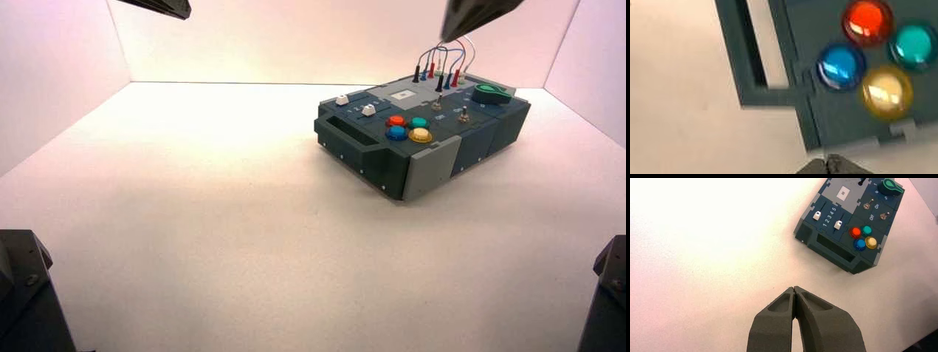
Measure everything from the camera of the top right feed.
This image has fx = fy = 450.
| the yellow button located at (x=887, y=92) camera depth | 277 mm |
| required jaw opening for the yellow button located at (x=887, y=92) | 32 mm |
